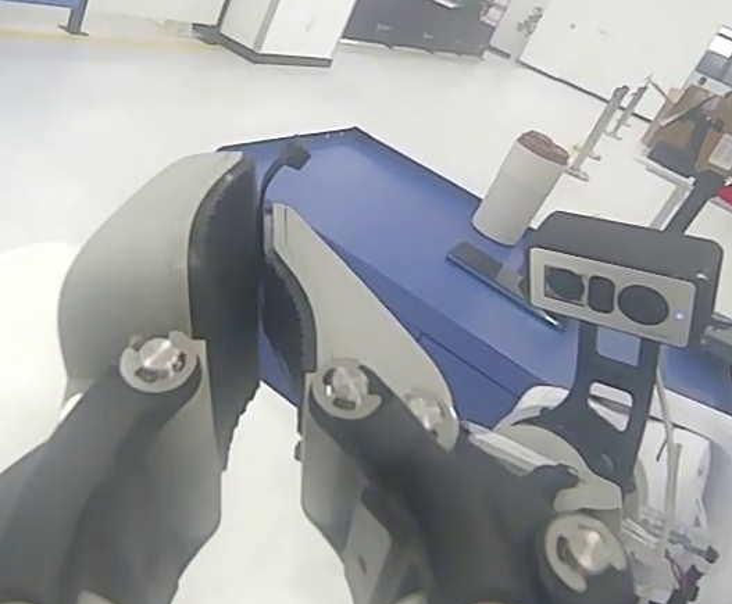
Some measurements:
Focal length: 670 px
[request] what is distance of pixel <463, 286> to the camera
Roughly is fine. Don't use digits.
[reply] seventy-nine centimetres
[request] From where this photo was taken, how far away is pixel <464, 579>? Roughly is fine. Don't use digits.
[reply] seven centimetres
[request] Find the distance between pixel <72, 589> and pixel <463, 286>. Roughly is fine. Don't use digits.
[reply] seventy-four centimetres
